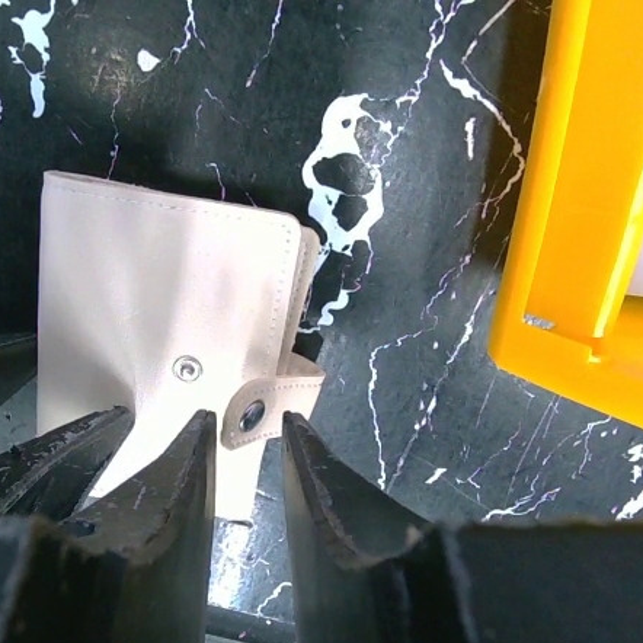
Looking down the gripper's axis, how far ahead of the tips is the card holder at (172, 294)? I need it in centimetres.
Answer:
The card holder is 3.7 cm ahead.
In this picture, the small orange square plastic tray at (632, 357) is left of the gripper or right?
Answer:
It's right for the small orange square plastic tray.
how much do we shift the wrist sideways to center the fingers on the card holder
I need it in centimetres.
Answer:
Looks like 2.2 cm to the left.
